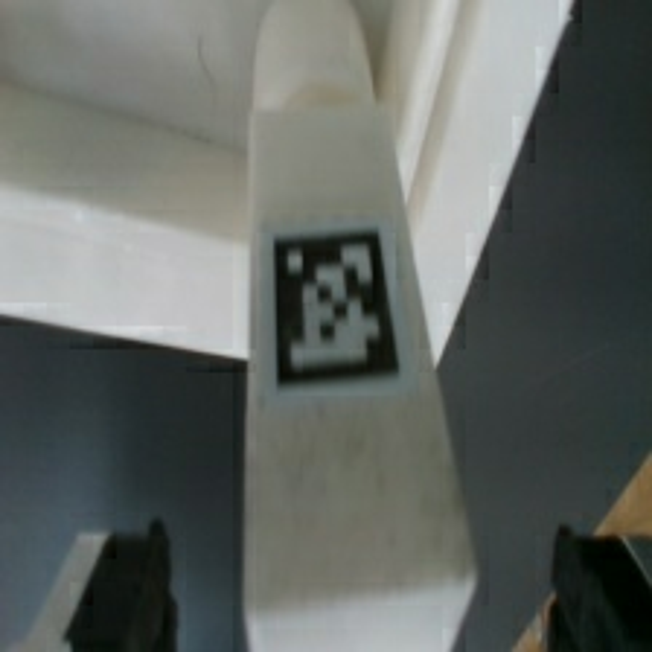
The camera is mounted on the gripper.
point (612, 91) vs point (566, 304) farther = Point (566, 304)
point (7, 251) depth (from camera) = 119 millimetres
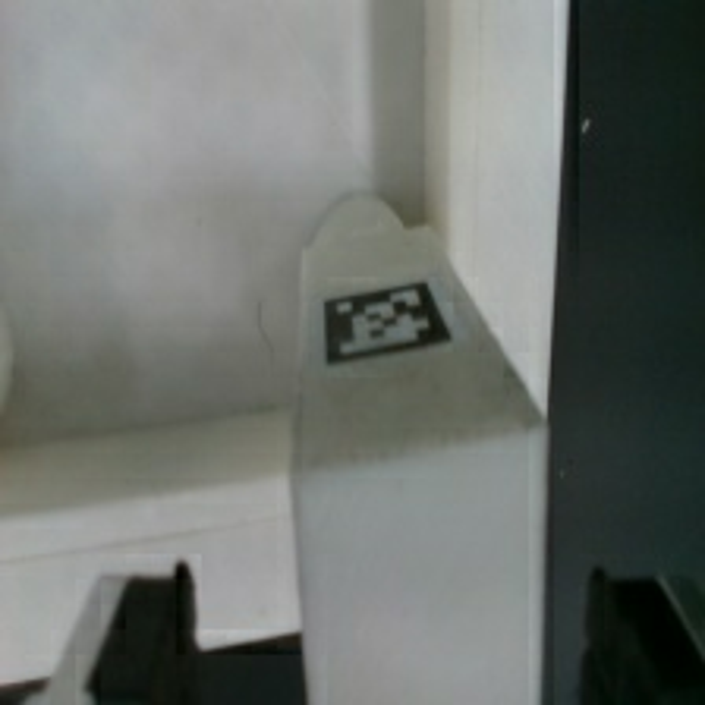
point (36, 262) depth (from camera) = 138 millimetres
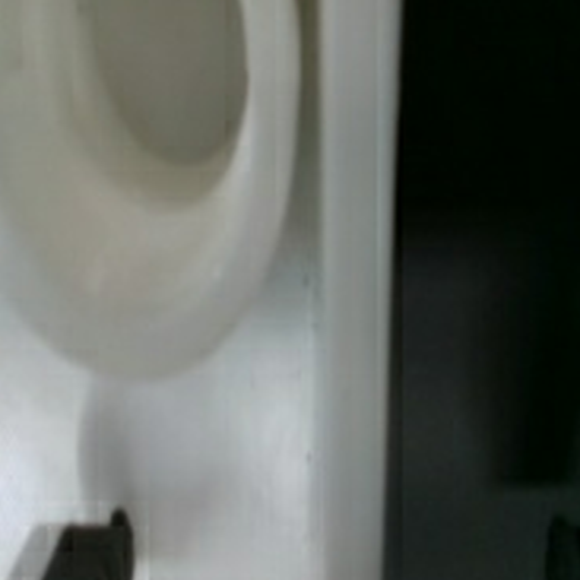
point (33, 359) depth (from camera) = 88 millimetres
